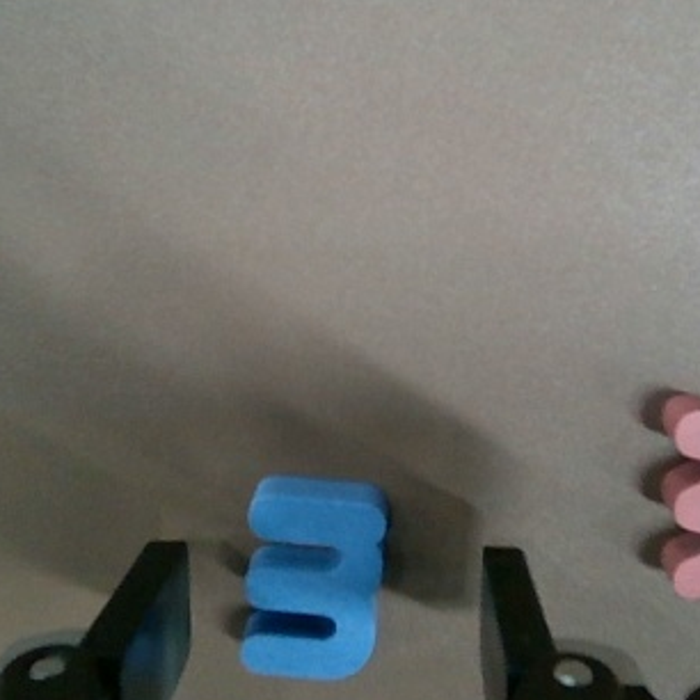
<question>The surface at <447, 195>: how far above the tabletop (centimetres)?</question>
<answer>0.0</answer>
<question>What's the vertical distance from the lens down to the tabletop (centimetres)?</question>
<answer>14.6</answer>
